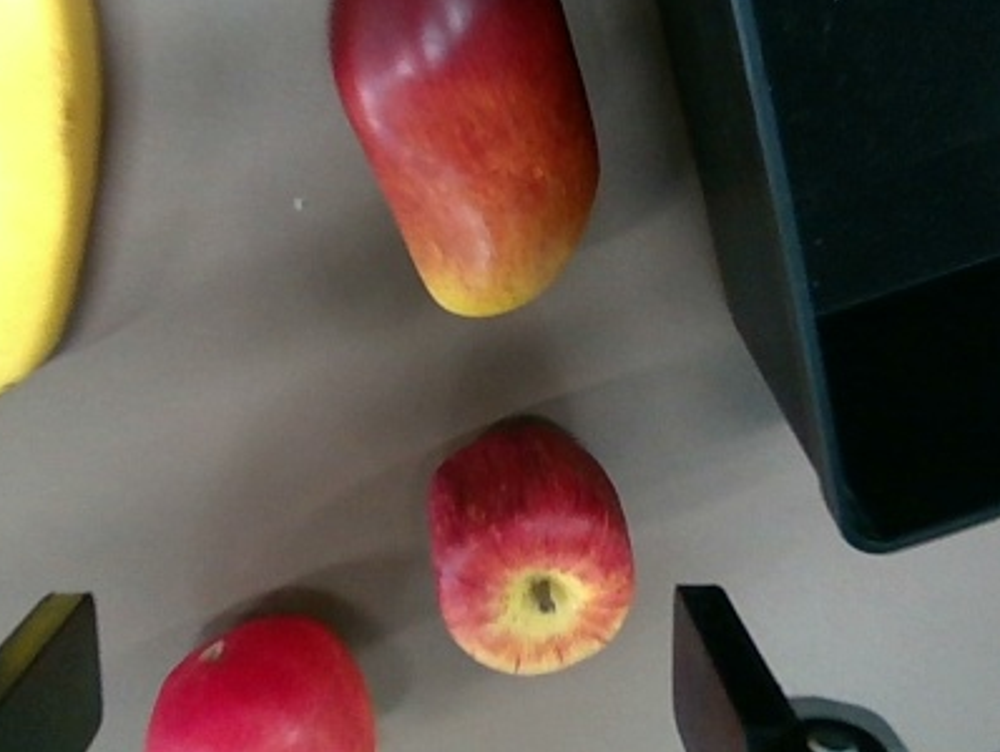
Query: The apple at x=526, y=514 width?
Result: 0.060 meters
